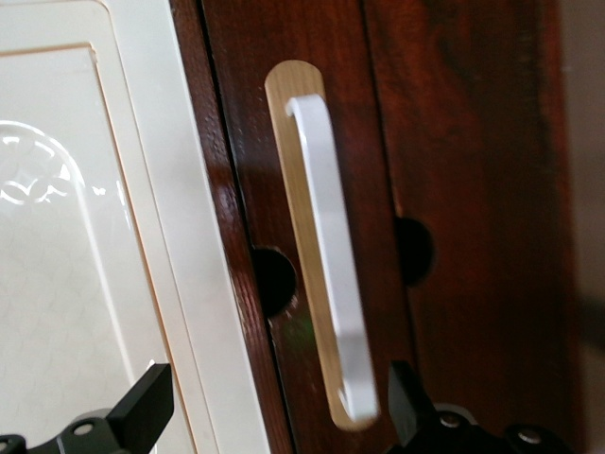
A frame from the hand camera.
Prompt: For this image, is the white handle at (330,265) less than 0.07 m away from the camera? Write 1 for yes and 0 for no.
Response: 0

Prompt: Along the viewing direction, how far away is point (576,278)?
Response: About 0.225 m.

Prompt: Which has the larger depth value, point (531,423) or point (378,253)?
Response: Point (531,423).

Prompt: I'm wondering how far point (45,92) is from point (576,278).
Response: About 0.307 m.

